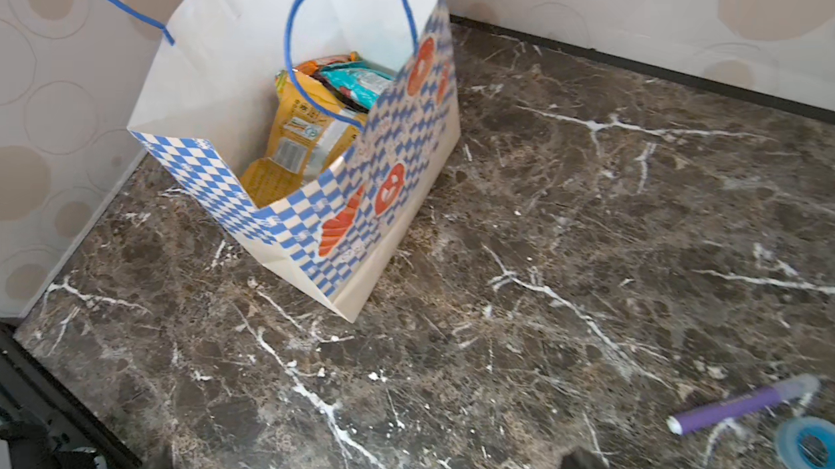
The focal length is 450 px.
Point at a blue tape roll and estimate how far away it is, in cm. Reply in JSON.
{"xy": [829, 467], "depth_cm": 38.3}
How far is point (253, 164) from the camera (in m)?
0.489
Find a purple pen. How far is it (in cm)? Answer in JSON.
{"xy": [797, 386], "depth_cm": 41.5}
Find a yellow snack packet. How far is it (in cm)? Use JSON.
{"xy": [312, 138], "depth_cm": 47.7}
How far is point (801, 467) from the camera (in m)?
0.386
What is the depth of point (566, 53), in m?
0.630
